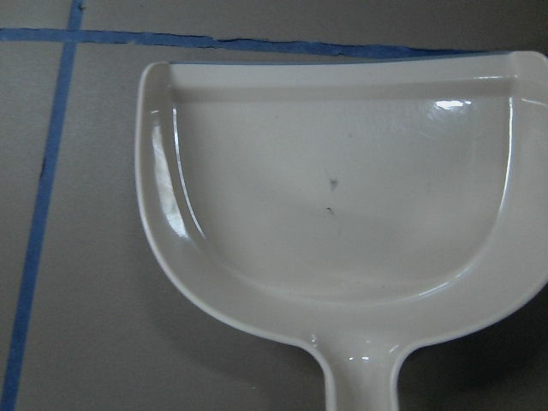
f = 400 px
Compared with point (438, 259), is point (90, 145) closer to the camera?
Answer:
no
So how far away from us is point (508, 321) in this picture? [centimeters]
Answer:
23.4 cm
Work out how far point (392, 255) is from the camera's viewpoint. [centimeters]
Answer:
24.2 cm
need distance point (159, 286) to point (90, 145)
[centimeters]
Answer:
11.1 cm
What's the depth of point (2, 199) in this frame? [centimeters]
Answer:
27.6 cm
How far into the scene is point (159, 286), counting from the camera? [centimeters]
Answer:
25.6 cm
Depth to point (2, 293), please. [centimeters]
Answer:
26.5 cm
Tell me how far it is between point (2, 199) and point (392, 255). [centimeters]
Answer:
26.5 cm
